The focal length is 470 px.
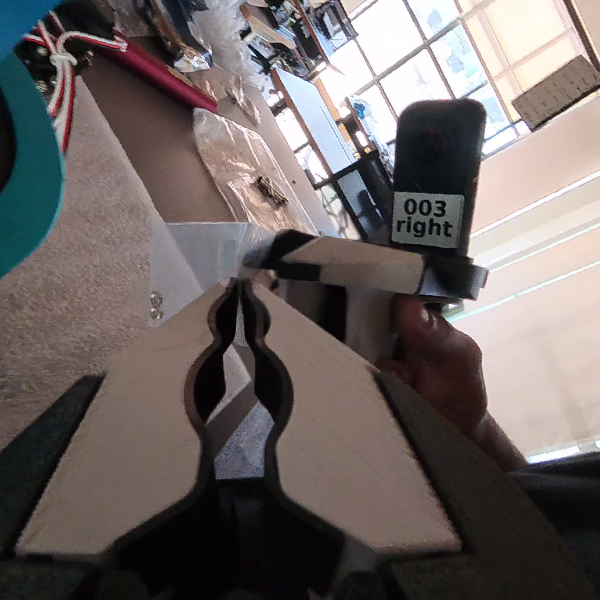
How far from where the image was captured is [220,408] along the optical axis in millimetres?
277

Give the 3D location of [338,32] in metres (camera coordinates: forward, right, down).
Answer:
(4.495, 0.286, -2.402)

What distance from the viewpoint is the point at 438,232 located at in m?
0.281

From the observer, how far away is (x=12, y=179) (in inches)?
4.79

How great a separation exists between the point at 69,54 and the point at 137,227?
0.309 feet

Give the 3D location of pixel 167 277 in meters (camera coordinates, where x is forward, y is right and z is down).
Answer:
(0.153, -0.046, -0.007)

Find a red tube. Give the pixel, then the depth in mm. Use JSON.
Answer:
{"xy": [165, 79], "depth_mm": 382}

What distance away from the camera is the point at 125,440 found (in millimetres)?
75

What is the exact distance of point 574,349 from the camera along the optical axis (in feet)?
9.940

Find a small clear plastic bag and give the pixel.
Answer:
[197,260]

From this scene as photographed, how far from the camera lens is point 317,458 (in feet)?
0.250

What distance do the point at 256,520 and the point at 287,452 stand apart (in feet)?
0.612

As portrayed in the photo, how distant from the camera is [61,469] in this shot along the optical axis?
0.069 metres

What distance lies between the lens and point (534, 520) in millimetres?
70
